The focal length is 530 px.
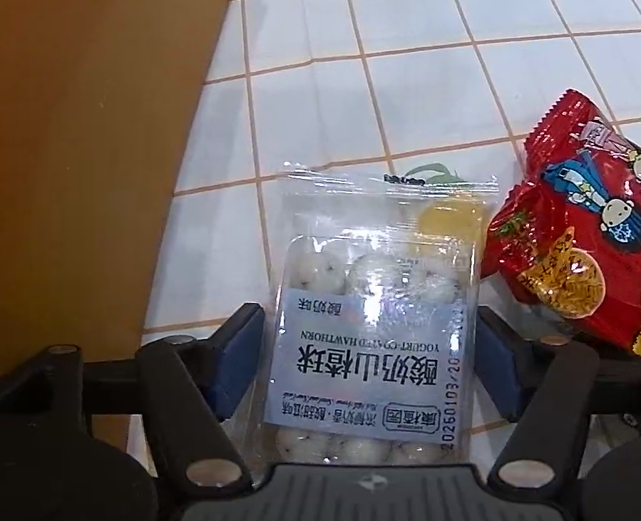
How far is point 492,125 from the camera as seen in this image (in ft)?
0.627

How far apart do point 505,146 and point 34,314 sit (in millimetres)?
166

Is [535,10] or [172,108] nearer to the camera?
[172,108]

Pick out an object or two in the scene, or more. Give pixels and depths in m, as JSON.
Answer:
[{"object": "lemon-print tablecloth", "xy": [513, 16], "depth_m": 0.209}, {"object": "orange box", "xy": [70, 88], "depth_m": 0.114}, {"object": "red snack bag", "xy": [634, 244], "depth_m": 0.134}]

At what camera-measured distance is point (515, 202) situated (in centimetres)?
15.4

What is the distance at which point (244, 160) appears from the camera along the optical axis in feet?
0.641

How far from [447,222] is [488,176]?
45mm

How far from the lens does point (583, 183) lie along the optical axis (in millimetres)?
143

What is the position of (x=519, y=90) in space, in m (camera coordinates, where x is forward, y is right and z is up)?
(0.196, 0.080, 0.068)

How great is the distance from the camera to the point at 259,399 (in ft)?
0.478

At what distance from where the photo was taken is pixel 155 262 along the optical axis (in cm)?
18.3

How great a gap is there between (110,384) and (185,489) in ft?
0.128

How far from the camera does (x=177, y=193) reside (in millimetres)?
193

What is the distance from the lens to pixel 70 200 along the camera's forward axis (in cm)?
12.2

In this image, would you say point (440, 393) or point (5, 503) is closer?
point (5, 503)

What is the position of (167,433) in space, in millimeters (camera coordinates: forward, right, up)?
(74, -23, -26)

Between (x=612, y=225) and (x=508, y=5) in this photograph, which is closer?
(x=612, y=225)

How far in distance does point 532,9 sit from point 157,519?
24.1 cm
